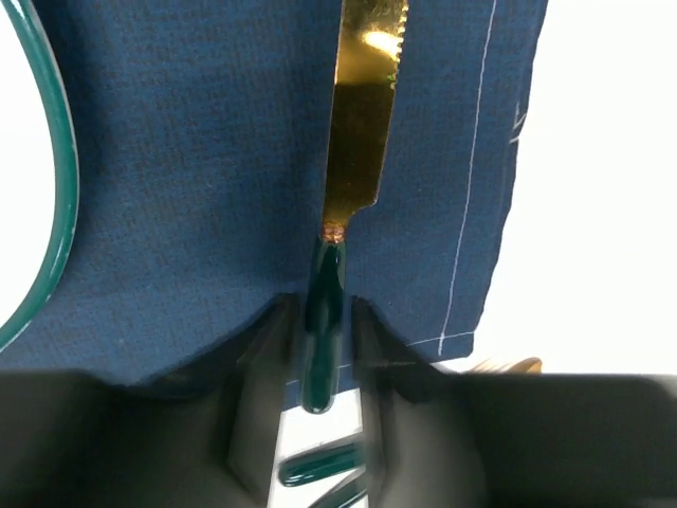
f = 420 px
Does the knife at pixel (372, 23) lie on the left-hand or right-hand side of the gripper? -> right
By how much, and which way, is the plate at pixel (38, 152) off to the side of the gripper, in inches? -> 2.7 in to the left
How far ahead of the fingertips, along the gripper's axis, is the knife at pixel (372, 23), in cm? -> about 2.4 cm
